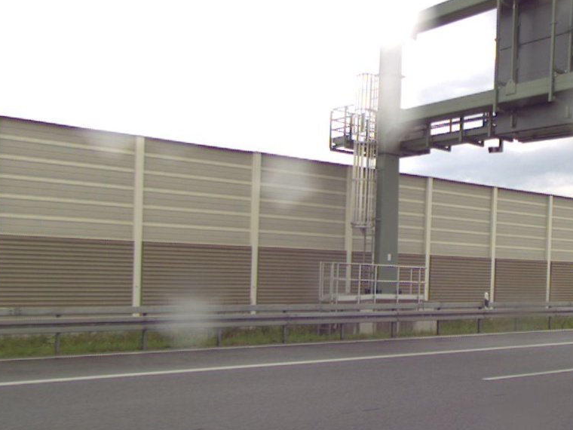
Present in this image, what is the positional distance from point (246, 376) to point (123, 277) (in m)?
11.4

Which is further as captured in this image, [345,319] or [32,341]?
[345,319]

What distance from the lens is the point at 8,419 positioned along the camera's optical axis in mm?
8158

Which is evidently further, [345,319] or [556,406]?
[345,319]

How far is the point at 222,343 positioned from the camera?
62.2ft

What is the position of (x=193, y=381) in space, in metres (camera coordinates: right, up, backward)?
(-1.37, -2.38, -11.16)

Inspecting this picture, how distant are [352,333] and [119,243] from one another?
23.7 ft

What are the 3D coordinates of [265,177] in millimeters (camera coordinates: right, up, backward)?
(-664, 1176, -25394)

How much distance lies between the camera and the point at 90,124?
22191mm

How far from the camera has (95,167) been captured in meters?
22.2

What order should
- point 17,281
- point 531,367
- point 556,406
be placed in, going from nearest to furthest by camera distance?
point 556,406
point 531,367
point 17,281

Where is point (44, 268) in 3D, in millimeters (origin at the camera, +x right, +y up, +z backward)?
(-6513, -1435, -21124)

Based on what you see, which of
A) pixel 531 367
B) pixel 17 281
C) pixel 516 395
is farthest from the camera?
pixel 17 281

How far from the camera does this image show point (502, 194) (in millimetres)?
32117

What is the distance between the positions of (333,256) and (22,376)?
1583 cm

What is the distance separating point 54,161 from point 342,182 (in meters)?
10.0

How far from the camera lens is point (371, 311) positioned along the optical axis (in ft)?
70.7

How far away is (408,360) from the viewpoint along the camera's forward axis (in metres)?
14.1

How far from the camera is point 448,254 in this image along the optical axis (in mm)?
29880

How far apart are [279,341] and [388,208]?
310 inches

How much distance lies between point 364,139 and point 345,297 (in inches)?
201

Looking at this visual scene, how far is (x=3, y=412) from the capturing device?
28.5 ft

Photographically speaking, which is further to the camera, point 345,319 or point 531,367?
point 345,319
